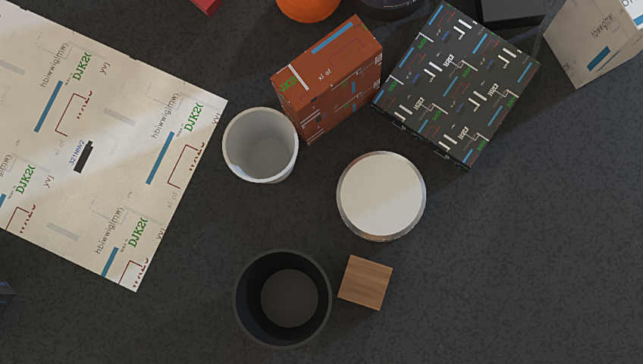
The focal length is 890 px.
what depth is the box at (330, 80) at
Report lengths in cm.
roughly 72.0 cm
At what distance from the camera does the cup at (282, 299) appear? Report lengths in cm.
roughly 86.1 cm
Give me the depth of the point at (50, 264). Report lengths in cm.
roughly 88.0 cm
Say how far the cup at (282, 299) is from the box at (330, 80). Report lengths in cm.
roughly 24.6 cm
